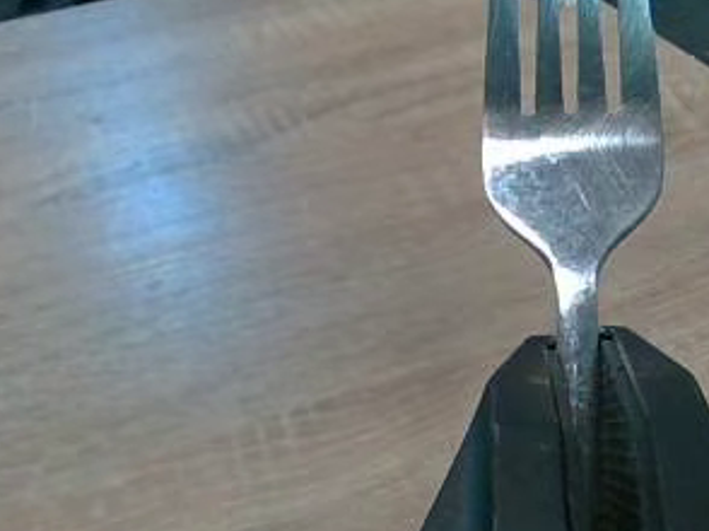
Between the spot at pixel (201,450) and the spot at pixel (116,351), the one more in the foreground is the spot at pixel (201,450).
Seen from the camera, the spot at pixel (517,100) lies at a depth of five inches.
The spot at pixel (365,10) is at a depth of twenty-one inches.
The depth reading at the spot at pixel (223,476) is ten inches.
